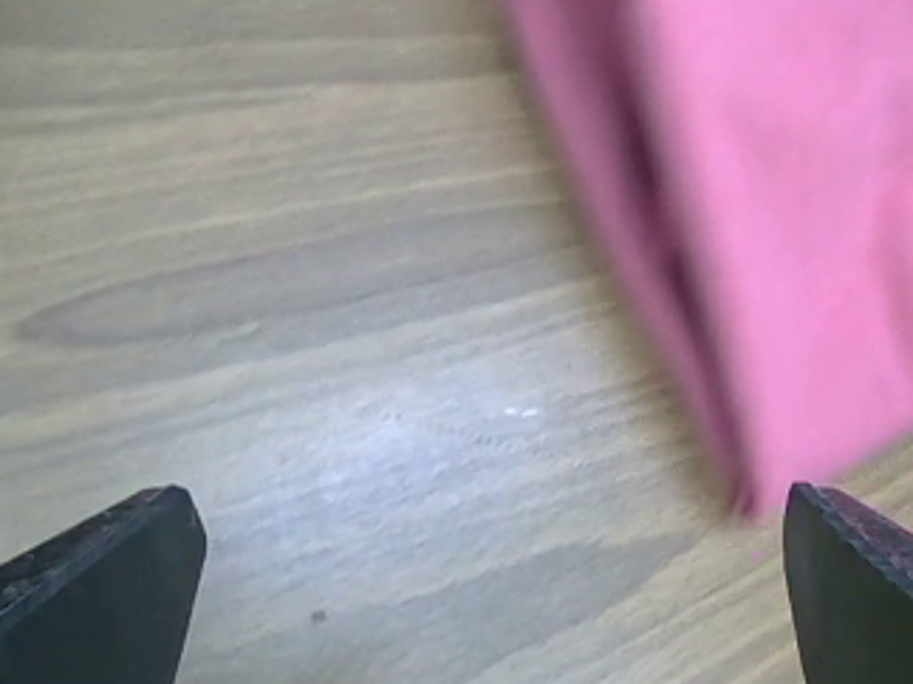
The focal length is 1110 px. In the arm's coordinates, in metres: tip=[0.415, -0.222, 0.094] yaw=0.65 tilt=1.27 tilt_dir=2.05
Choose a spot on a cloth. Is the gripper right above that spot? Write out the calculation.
Cloth: pixel (880, 128)
Where the gripper would land: (319, 589)
Gap right in the picture ≈ 0.145 m
Gap up in the picture ≈ 0.132 m
Picture right, in the arm's axes = (cos(yaw), sin(yaw)) = (cos(0.65), sin(0.65)) = (0.796, 0.605)
Picture up, in the arm's axes = (-sin(yaw), cos(yaw)) = (-0.605, 0.796)
Move = gap right × picture right + gap up × picture up = 0.145 × (0.796, 0.605) + 0.132 × (-0.605, 0.796) = (0.036, 0.193) m
Target = tip + move = (0.415, -0.222) + (0.036, 0.193) = (0.451, -0.029) m
Length of the move = √(0.036² + 0.193²) = 0.196 m
Lined up (within 0.02 m)? 0.196 ≥ 0.02, so no
